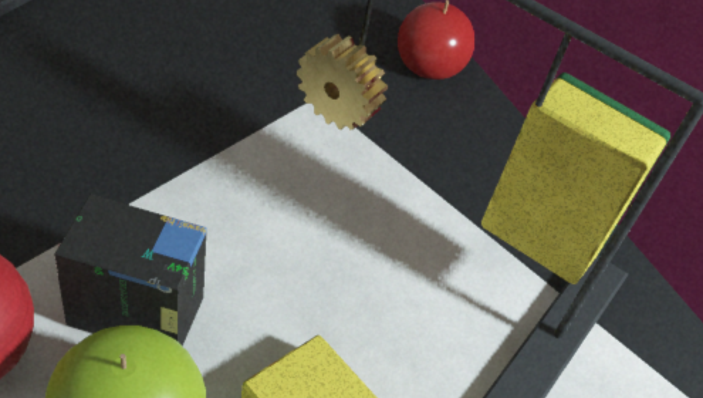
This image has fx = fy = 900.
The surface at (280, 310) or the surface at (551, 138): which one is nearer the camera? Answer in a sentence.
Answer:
Between the surface at (551, 138) and the surface at (280, 310), the nearer to the camera turns out to be the surface at (551, 138).
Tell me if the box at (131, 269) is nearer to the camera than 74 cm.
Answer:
yes
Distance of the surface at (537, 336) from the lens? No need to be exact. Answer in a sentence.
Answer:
The distance between the lens and the surface at (537, 336) is 56 cm.
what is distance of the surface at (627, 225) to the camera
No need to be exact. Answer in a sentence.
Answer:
The z-distance from the camera to the surface at (627, 225) is 48 cm.
